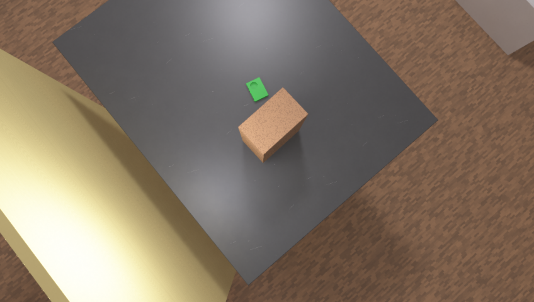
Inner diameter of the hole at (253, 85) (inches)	0.9
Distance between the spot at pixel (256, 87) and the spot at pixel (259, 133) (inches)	11.4
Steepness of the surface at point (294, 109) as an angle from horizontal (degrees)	0
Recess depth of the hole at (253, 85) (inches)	0.3
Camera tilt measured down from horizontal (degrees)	83
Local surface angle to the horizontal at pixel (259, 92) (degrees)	1
